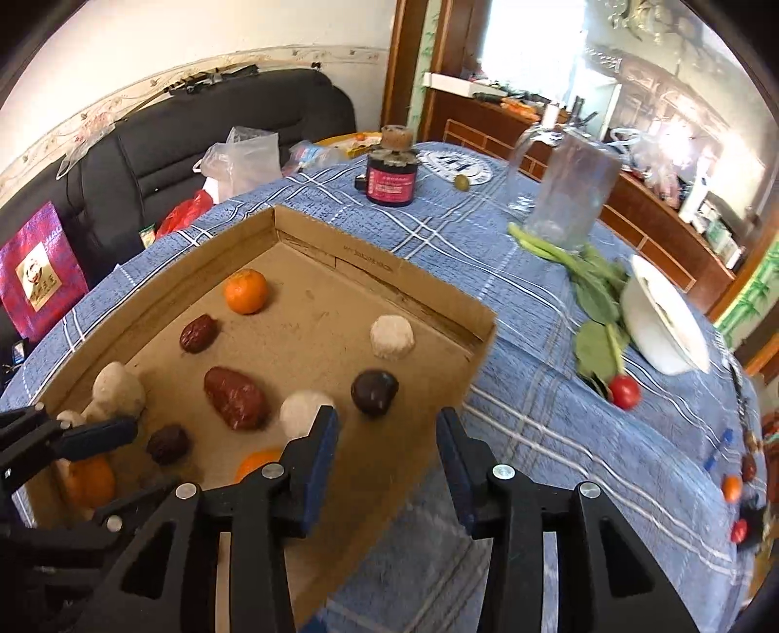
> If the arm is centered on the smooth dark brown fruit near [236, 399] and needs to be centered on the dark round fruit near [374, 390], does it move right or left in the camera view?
Right.
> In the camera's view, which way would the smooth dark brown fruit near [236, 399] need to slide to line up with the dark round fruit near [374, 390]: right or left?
Right.
